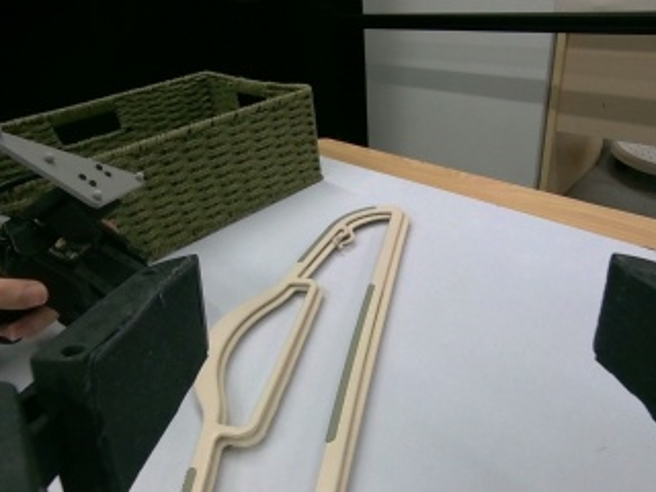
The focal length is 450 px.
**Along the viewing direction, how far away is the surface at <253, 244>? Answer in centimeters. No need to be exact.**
~47 centimeters.

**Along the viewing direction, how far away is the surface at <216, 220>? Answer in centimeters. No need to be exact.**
~50 centimeters.

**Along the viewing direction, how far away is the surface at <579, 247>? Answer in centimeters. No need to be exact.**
~39 centimeters.

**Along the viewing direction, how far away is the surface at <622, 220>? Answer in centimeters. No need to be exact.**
~45 centimeters.

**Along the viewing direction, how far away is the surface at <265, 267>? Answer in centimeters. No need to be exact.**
~44 centimeters.

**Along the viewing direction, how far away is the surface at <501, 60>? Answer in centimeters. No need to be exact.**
~139 centimeters.

